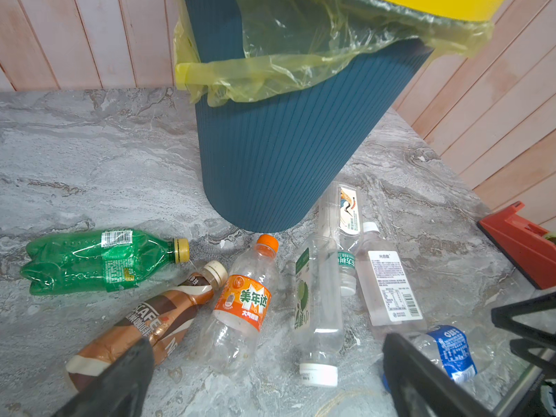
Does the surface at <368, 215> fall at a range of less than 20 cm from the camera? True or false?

False

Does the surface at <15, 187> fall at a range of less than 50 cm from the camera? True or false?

True

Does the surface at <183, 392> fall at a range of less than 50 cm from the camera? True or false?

True

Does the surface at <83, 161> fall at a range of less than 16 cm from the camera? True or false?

False

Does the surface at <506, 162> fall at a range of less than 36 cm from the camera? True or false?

False

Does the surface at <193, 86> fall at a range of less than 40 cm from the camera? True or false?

True

